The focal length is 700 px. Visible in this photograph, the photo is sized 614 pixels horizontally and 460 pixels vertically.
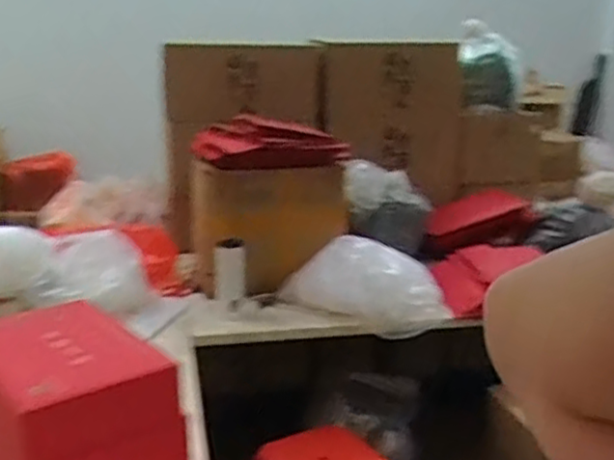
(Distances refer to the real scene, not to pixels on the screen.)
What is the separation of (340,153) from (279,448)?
0.826m

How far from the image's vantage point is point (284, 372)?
195.5cm

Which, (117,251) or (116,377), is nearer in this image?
(116,377)

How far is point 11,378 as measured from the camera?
991 millimetres

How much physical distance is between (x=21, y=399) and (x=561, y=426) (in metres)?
0.881

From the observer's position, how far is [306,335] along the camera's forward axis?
189.7 centimetres

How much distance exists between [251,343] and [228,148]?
544mm

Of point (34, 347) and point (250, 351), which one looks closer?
point (34, 347)

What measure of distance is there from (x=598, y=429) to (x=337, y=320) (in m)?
1.673

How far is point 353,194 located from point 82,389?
1330 mm

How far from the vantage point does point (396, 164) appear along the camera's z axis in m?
2.723

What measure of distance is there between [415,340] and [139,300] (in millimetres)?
775

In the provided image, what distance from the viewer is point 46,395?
3.152 feet

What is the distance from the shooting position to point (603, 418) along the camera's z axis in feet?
0.734

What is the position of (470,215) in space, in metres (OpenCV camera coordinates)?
(0.563, -0.050, 2.420)

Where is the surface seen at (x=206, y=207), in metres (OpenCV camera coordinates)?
(-0.300, -0.066, 2.062)

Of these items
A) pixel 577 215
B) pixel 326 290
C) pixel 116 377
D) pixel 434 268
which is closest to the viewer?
pixel 116 377

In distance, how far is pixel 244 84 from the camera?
2.239 m

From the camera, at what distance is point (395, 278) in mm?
1838

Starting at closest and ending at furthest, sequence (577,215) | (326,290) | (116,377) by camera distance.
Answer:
1. (116,377)
2. (326,290)
3. (577,215)

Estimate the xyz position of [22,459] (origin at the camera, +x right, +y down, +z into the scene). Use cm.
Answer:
(-39.0, 31.5, 94.3)

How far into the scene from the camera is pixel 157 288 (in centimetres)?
219.4

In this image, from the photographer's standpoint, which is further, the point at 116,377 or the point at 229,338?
the point at 229,338
